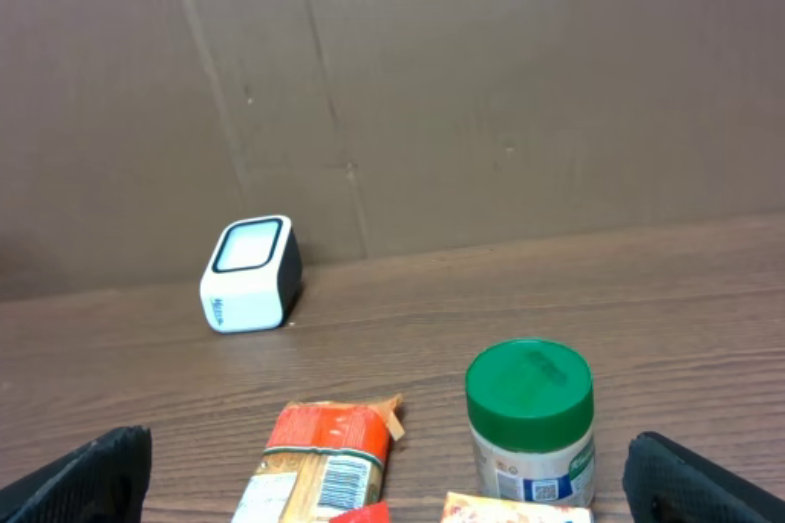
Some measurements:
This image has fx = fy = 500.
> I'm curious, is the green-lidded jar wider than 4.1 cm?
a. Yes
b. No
a. Yes
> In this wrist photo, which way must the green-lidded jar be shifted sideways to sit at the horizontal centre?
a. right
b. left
b. left
